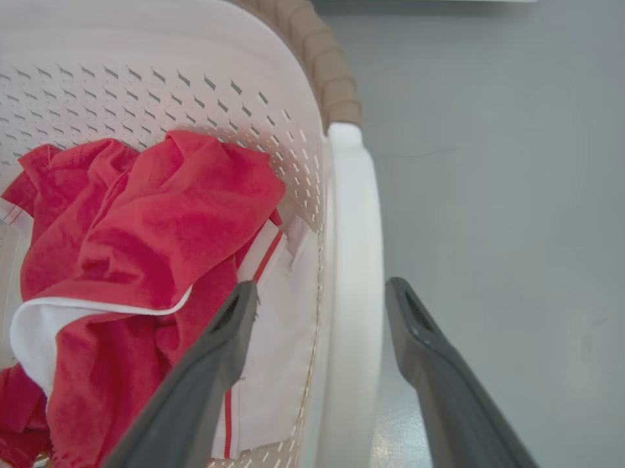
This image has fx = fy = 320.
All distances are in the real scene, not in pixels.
Measured point to point, the point at (147, 117) and the point at (533, 142) are 25.5 cm apart.
The point at (508, 305) lies at a distance from the point at (552, 258) of about 4.5 cm.
The depth of the point at (147, 117) is 16.8 cm.
The point at (495, 232) and the point at (558, 238) are 4.3 cm apart.
The distance between the lens and the point at (508, 305) is 21.6 cm.
The z-distance from the camera to the point at (478, 152) is 23.0 cm.
The estimated depth of the point at (533, 142) from the camera is 22.6 cm.
